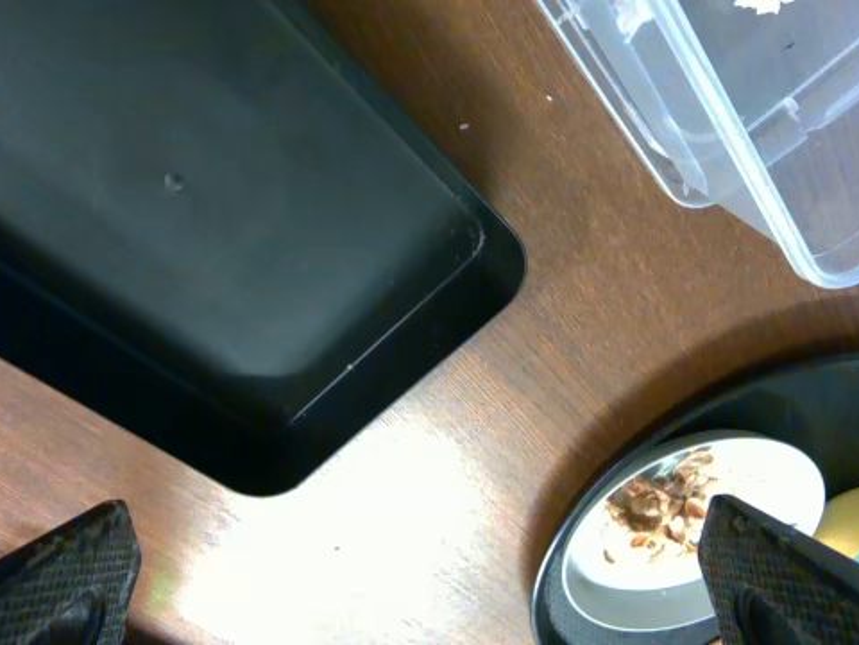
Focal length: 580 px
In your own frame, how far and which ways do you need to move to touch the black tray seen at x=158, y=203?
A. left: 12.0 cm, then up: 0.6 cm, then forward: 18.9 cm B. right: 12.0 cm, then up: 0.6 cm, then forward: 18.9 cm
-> A
